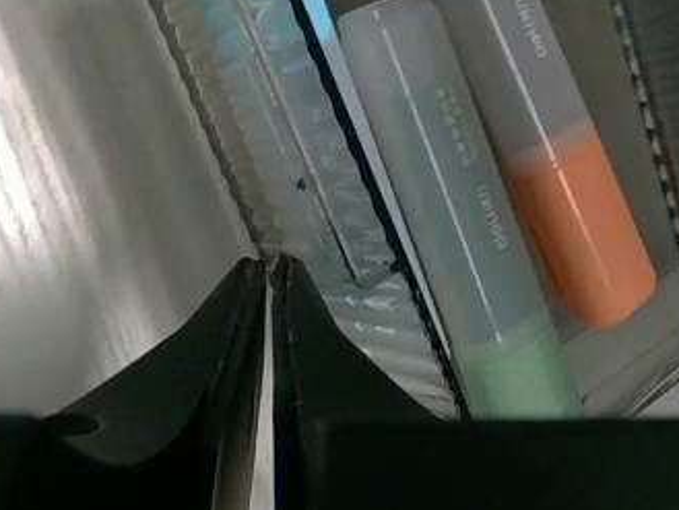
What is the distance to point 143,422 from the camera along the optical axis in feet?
0.254

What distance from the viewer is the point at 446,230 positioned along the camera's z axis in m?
0.165

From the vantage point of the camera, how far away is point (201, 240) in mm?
217

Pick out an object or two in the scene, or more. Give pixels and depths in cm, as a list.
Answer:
- green-capped tube (459, 238): 16.6 cm
- orange-capped tube (531, 93): 17.7 cm

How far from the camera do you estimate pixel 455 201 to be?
6.47 inches

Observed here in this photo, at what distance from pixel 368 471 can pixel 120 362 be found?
0.184 m

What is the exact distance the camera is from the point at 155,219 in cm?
21.0

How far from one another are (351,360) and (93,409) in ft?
0.103

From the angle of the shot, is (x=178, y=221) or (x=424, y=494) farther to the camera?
(x=178, y=221)

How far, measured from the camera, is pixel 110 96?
20.3cm

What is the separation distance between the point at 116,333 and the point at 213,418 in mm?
133

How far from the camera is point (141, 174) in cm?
20.8

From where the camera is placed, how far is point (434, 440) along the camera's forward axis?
0.034m

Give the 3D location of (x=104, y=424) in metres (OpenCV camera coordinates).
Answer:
(-0.022, 0.016, 0.076)

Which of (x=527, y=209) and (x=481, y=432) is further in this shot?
(x=527, y=209)

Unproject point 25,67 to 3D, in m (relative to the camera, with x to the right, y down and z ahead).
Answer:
(-0.077, -0.046, 0.192)

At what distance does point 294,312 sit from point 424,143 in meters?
0.060

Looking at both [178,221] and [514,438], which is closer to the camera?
[514,438]
